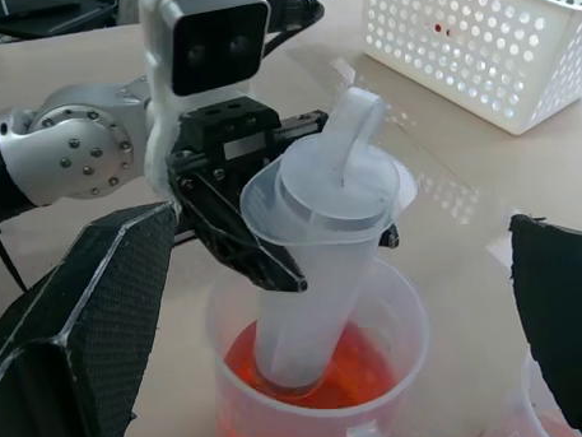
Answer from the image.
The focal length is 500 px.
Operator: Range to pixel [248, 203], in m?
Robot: 0.181 m.
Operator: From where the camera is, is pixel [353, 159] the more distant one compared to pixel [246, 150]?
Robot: No.
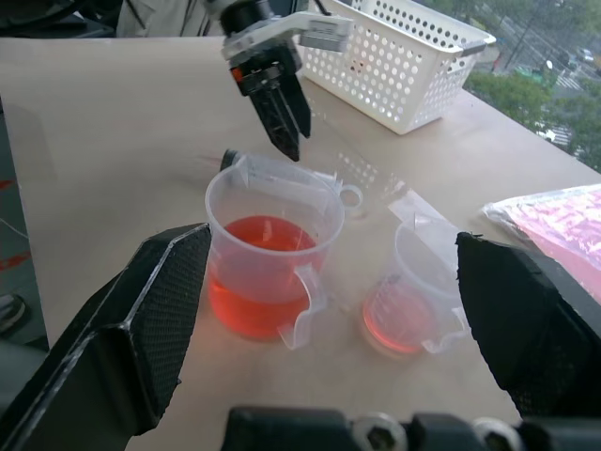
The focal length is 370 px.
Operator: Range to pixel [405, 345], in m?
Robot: 0.280 m.
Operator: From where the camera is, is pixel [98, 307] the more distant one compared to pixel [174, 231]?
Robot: No.
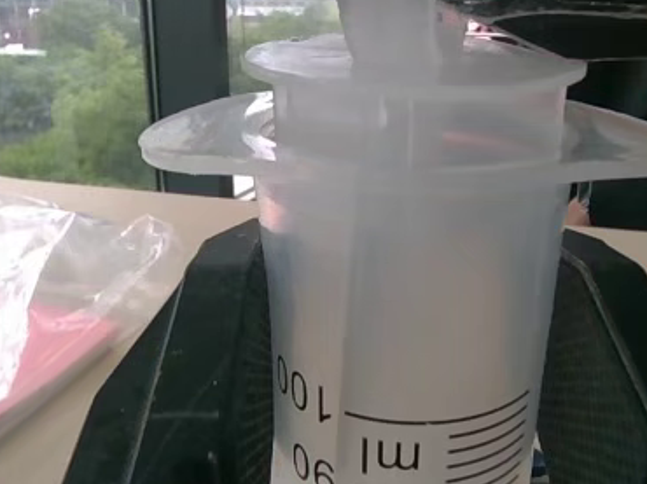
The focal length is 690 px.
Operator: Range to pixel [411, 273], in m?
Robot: 0.072 m.
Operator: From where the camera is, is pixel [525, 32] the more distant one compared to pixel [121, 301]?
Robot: No.
